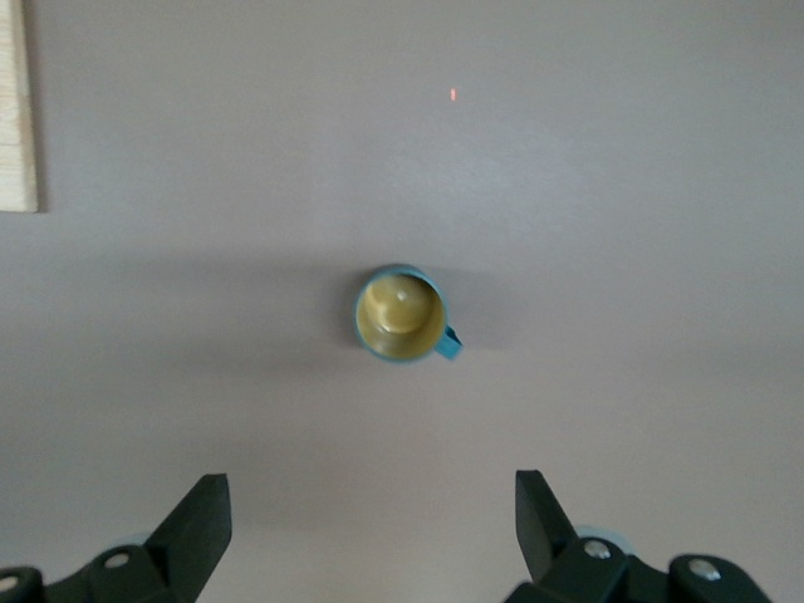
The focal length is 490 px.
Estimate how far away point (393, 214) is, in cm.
49.5
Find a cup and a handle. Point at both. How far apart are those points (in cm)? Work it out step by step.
Cup: at (400, 307), depth ≈ 51.0 cm
Handle: at (447, 346), depth ≈ 50.0 cm
Gap in the image plane ≈ 6.3 cm
Depth gap = 51.0 − 50.0 = 1.0 cm
Distance = √(gap in the image plane² + depth gap²) = √(6.3² + 1.0²) = 6.4 cm
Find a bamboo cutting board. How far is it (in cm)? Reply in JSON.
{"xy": [18, 168], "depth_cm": 47.0}
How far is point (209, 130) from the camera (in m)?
0.479
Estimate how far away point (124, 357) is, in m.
0.517
